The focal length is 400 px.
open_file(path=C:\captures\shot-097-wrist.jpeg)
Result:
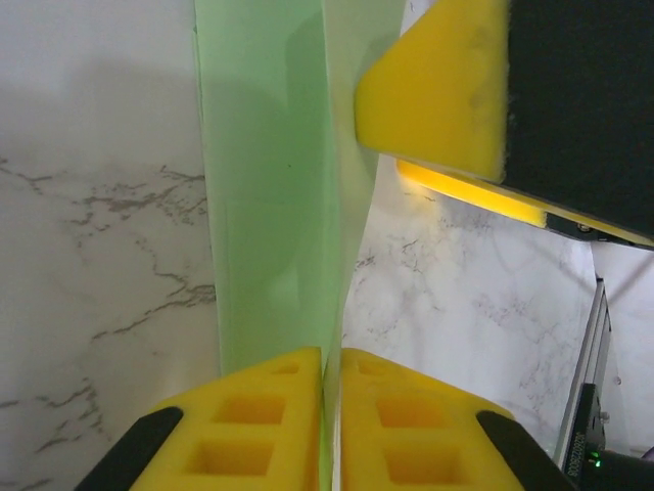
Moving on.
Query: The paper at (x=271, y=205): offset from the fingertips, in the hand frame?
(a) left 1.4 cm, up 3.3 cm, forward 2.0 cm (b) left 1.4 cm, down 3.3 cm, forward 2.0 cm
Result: (a)
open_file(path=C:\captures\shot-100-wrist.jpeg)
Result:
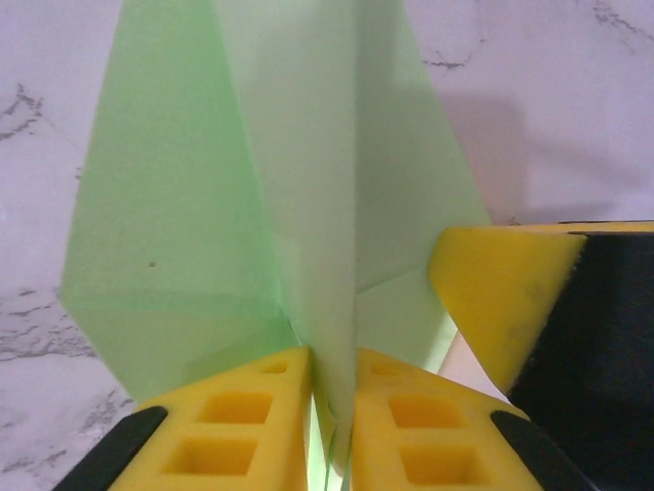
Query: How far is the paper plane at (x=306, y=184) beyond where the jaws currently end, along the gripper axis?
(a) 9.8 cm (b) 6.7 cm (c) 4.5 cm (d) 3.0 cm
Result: (d)
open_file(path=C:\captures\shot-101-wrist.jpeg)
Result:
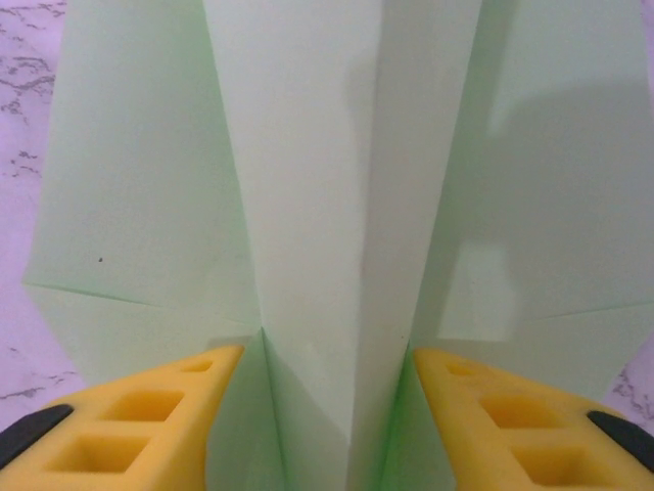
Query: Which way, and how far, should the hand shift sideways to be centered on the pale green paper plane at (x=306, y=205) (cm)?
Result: Left 0.5 cm.
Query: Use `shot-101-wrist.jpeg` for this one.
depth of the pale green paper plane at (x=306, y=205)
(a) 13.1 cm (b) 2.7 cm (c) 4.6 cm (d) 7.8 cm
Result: (d)
